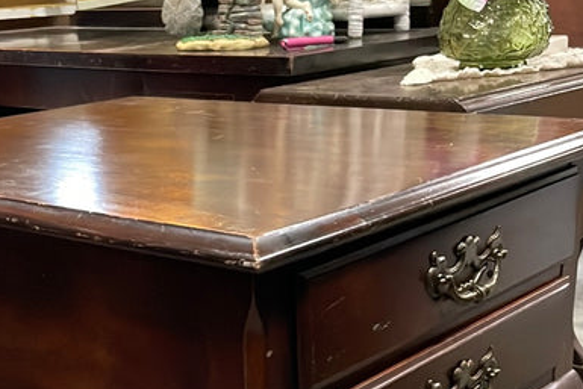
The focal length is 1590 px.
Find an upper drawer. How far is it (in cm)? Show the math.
Pixel: (421, 301)
Edge pixels: (300, 350), (576, 211)
Apparent span = √((576 − 300)² + (350 − 211)²) = 309 px
Physical span ≈ 30.9 cm
Depth = focal length × physical span / apparent span = 1590 × 30.9 / 309 = 159.0 cm
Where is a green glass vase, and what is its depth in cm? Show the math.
Pixel: (497, 29)
Edge pixels: (439, 41), (550, 20)
Apparent span = √((550 − 439)² + (41 − 20)²) = 113 px
Physical span ≈ 15.7 cm
Depth = focal length × physical span / apparent span = 1590 × 15.7 / 113 = 220.9 cm
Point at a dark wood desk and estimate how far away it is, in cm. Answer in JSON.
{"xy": [100, 67], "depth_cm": 258.1}
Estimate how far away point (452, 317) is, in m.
1.646
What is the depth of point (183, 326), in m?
1.520
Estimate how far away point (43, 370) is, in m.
1.650
